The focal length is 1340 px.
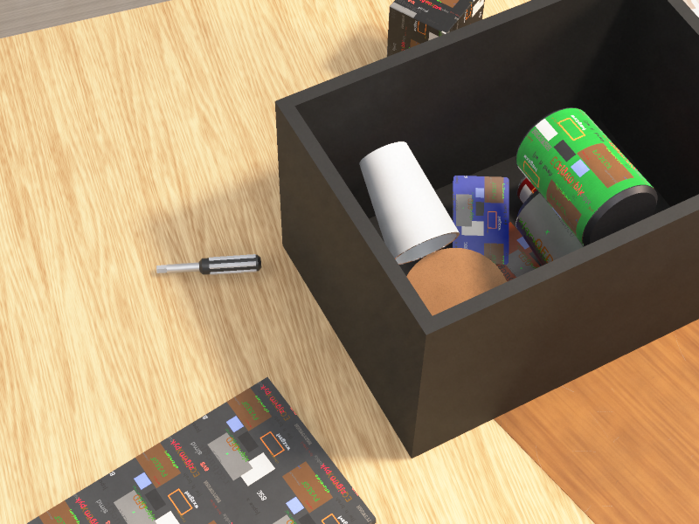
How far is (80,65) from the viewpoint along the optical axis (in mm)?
1456

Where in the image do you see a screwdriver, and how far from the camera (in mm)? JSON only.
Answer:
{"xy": [217, 265], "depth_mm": 1296}

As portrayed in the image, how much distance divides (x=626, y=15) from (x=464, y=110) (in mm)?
182

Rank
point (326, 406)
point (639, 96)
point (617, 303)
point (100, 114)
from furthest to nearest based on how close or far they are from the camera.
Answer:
point (100, 114), point (639, 96), point (326, 406), point (617, 303)

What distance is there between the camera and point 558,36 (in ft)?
4.122

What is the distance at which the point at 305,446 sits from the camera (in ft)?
3.933

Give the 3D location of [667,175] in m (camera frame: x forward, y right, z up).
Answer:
(1.338, 0.316, 0.086)

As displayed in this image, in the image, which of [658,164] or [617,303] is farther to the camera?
[658,164]

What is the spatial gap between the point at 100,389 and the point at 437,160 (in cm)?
39.3

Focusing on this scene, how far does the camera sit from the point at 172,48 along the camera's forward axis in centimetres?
147.1

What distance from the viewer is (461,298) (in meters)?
1.221

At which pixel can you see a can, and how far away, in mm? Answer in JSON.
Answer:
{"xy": [584, 175], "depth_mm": 1101}

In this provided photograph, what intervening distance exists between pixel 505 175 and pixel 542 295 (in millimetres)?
329

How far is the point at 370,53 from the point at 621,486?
0.554 meters

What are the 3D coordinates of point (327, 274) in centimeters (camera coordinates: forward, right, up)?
(121.5, -2.0, -1.1)

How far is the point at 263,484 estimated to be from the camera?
1.178m

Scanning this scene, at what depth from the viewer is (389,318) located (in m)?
1.091

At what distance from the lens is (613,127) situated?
4.582 feet

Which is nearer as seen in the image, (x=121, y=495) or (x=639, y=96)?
(x=121, y=495)
